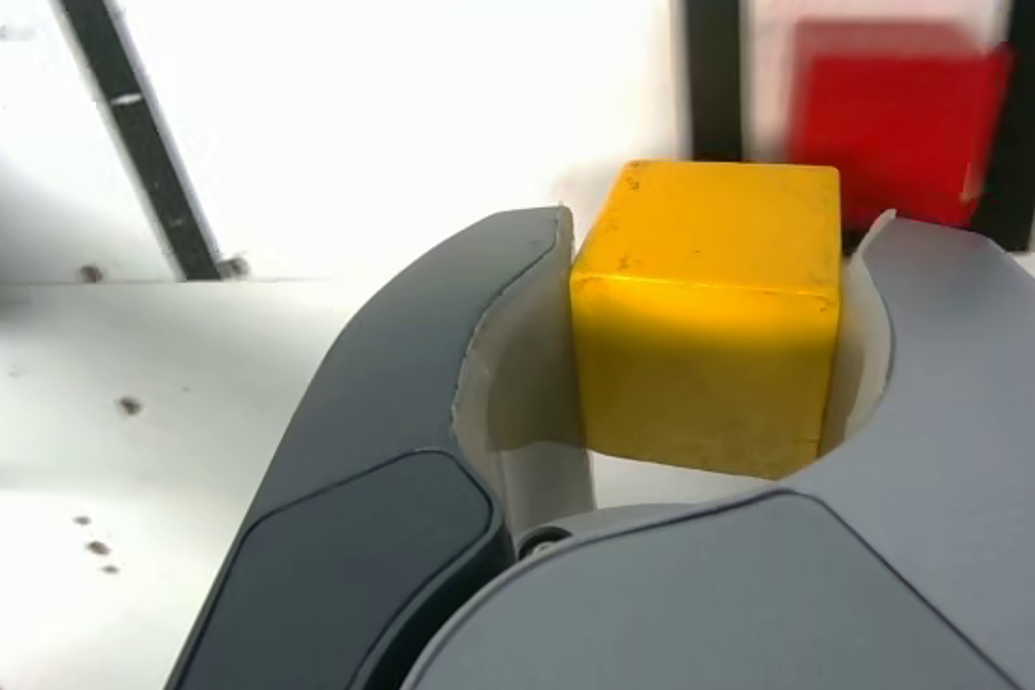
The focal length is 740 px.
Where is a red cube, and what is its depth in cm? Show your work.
Pixel: (894, 98)
Endpoints: (791, 118), (992, 132)
Size in the image = sqrt((992 - 791)^2 + (132 - 118)^2) = 201 px
Physical size ≈ 4.2 cm
Distance from the camera = focal length * physical size / size in the image = 740 * 4.2 / 201 = 15.5 cm
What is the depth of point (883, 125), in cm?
16.0
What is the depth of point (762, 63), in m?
0.198
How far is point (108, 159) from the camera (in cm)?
25.2
